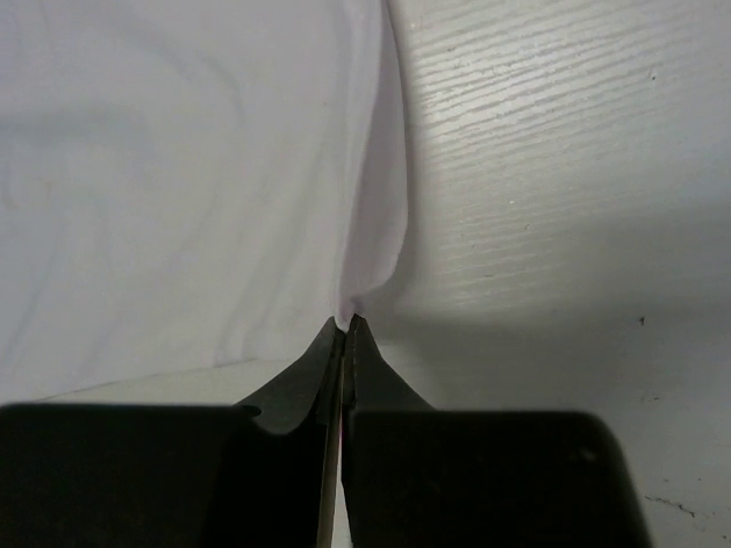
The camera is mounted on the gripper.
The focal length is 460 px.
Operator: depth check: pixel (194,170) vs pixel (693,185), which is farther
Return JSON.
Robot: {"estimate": "pixel (194,170)"}
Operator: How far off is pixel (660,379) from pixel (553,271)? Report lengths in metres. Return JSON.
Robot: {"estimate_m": 0.048}
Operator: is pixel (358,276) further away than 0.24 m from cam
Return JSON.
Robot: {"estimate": false}
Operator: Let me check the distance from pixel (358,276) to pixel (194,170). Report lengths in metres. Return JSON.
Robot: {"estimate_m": 0.088}
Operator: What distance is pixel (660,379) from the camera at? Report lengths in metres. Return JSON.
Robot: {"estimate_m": 0.144}
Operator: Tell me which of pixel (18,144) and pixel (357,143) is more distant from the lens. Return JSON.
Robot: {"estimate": "pixel (18,144)"}
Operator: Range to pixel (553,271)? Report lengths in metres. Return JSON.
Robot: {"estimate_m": 0.150}
